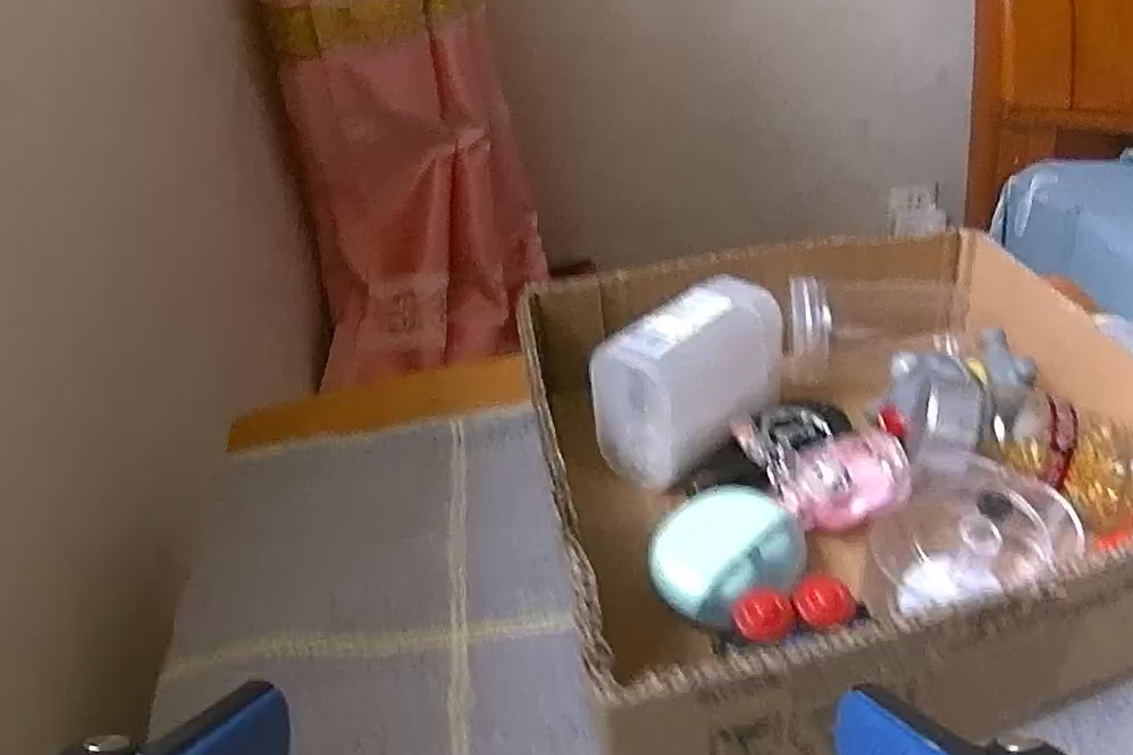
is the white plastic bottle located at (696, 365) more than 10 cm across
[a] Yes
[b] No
[b]
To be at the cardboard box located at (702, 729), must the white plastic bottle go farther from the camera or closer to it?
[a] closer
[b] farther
[a]
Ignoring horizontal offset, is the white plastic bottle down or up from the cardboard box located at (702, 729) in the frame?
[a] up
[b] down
[a]
